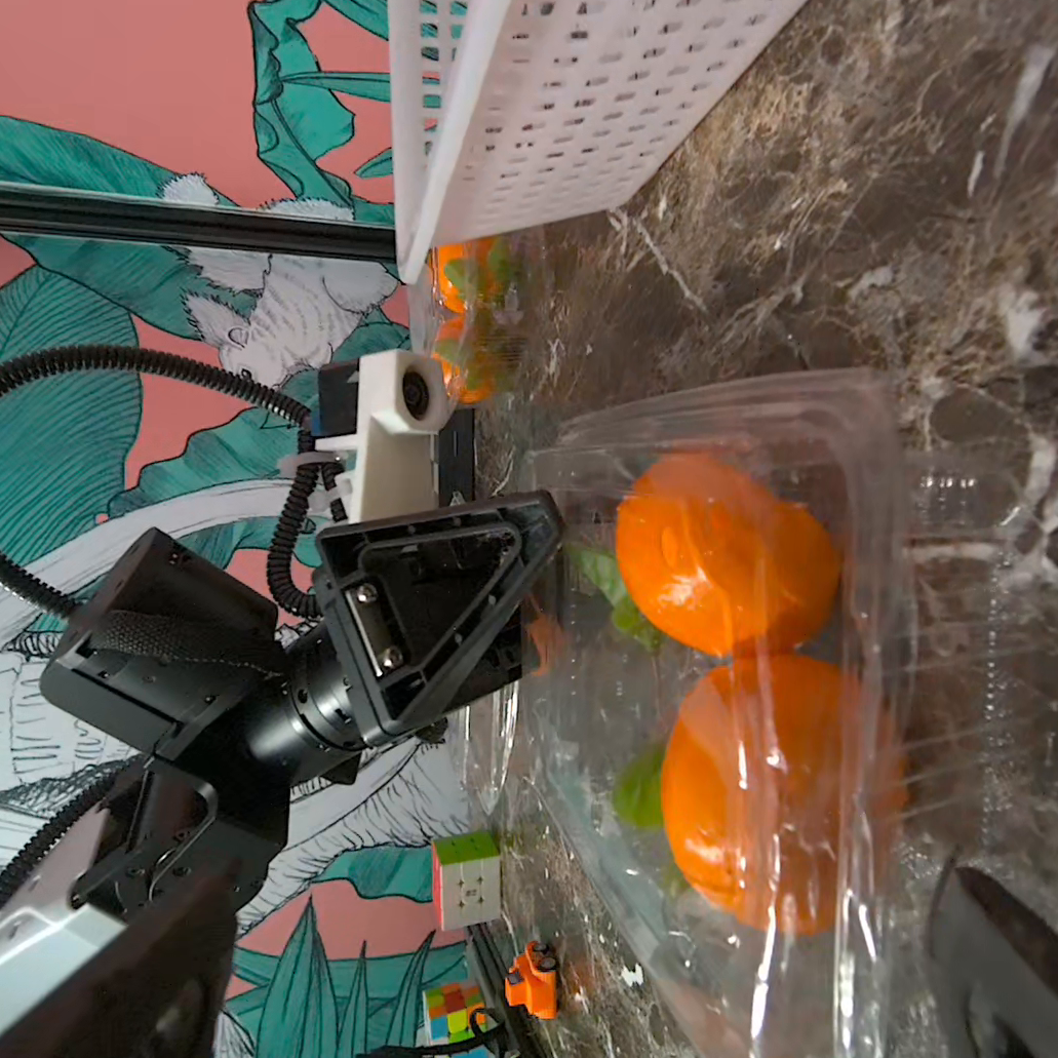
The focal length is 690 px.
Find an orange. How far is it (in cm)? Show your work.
Pixel: (727, 559)
Edges: (621, 504), (824, 624)
Size in the image = √((824 − 621)² + (624 − 504)²) = 236 px
Physical size ≈ 6.8 cm
Distance from the camera = focal length × physical size / size in the image = 690 × 6.8 / 236 = 19.9 cm
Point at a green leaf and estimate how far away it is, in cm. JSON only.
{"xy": [49, 444], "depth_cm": 73.0}
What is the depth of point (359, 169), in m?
0.728
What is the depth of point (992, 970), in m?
0.080
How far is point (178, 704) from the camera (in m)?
0.258
